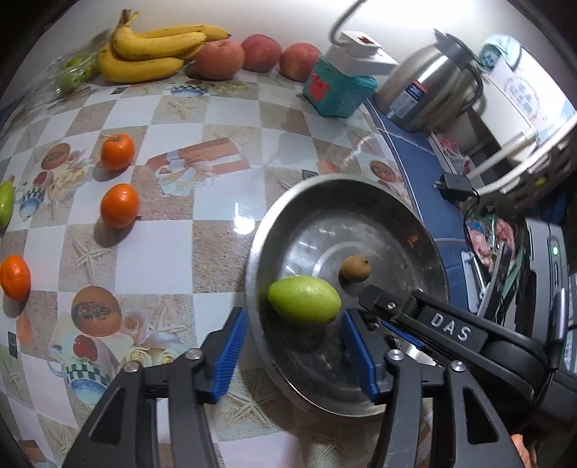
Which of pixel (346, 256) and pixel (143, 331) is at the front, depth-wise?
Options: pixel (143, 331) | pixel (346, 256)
pixel (143, 331)
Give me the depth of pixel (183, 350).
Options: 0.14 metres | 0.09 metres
0.14 metres
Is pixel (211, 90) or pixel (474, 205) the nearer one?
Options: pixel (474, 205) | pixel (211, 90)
pixel (211, 90)
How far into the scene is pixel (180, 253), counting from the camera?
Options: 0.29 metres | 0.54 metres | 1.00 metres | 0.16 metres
0.16 metres
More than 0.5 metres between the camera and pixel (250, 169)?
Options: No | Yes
No
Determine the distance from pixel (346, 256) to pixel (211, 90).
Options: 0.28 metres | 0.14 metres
0.28 metres
